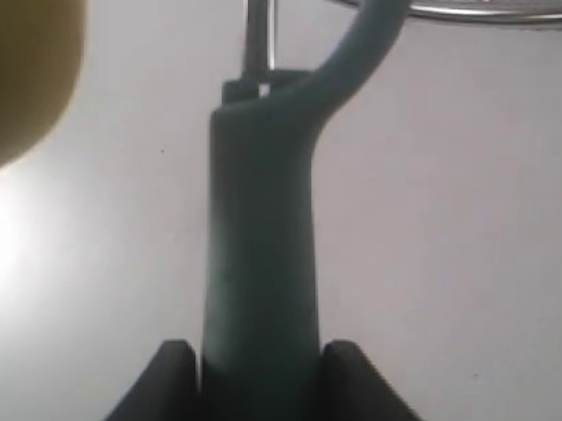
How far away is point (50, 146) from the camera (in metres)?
0.43

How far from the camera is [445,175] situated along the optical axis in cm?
27.4

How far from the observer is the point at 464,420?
0.23m

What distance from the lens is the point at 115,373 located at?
0.33 m

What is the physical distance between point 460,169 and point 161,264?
153mm

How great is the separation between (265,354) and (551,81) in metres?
0.21

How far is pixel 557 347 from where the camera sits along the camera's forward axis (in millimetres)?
229

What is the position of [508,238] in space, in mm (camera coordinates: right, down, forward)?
(82, 10, 251)

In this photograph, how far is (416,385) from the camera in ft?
0.82

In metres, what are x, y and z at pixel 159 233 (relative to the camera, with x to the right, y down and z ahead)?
(-0.063, 0.012, 0.348)

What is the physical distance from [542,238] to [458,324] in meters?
0.04

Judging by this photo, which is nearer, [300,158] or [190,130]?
[300,158]

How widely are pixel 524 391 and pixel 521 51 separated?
0.13 m

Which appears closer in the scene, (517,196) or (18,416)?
(517,196)

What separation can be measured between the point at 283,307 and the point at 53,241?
32.0 centimetres

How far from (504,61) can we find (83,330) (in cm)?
24.0

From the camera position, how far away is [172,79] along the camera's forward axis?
388 millimetres

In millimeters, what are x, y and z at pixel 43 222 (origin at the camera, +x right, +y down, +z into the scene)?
(-143, 7, 404)

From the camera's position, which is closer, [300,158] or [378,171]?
[300,158]

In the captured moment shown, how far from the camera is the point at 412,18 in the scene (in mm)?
307

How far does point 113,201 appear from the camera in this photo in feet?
1.23

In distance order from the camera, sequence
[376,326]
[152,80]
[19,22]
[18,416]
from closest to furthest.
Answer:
[19,22] < [376,326] < [18,416] < [152,80]

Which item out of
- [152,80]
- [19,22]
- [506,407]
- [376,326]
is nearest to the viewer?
[19,22]
